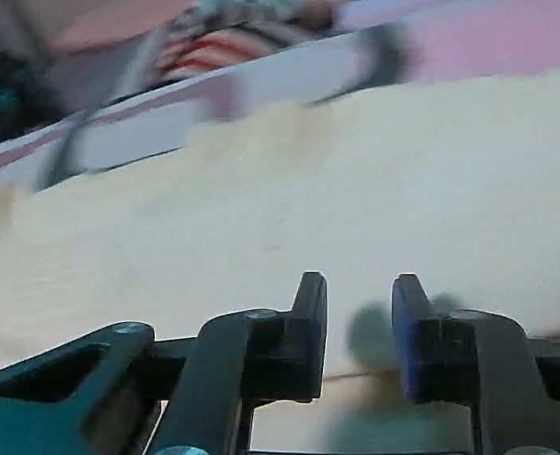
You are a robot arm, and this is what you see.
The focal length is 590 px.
additional distance the spot at pixel (48, 199) beyond the spot at pixel (70, 314) ... 3.5 in.
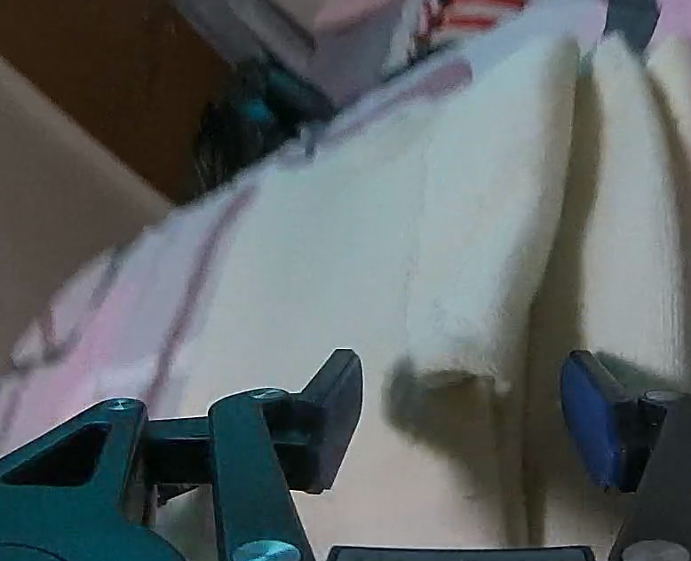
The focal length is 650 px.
additional distance the spot at pixel (127, 199) beyond the spot at pixel (321, 78) ... 49.0 in.
